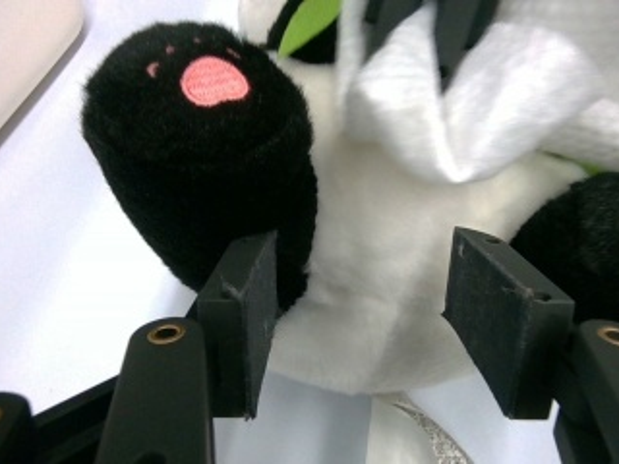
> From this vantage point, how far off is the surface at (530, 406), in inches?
2.7 in
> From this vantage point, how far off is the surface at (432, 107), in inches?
3.7 in
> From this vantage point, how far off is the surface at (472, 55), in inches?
4.3 in
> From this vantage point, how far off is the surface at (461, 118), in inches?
3.8 in
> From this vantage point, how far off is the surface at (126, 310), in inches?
8.3 in
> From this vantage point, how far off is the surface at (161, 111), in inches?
3.4 in
